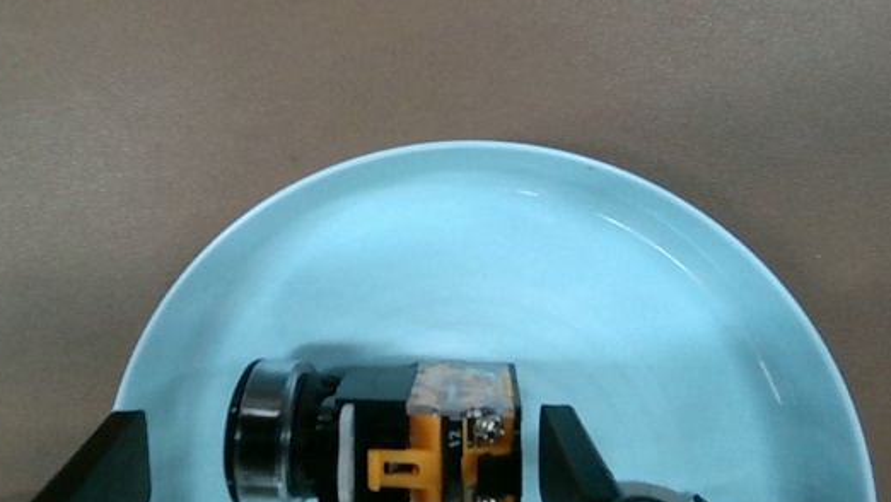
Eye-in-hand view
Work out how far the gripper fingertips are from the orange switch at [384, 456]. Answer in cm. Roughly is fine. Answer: Around 2 centimeters
